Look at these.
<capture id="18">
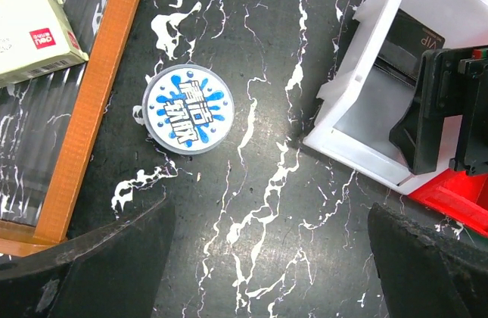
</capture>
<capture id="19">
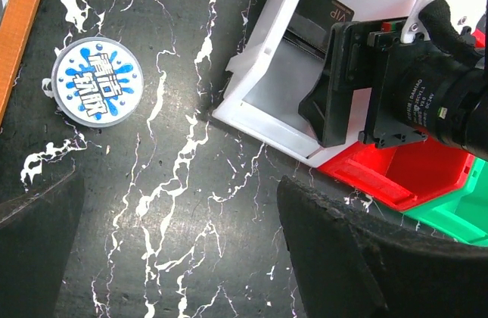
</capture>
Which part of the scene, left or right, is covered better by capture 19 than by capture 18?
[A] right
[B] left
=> A
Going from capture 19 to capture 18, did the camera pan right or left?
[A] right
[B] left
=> B
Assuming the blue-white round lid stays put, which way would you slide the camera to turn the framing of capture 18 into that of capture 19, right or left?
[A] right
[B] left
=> A
